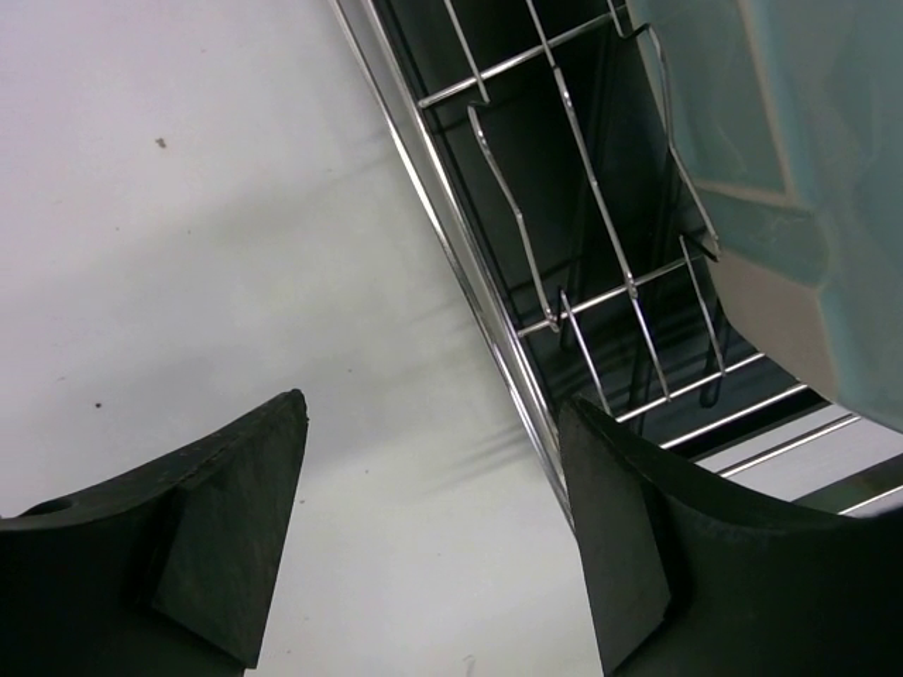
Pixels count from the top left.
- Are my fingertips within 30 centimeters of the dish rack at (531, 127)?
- Yes.
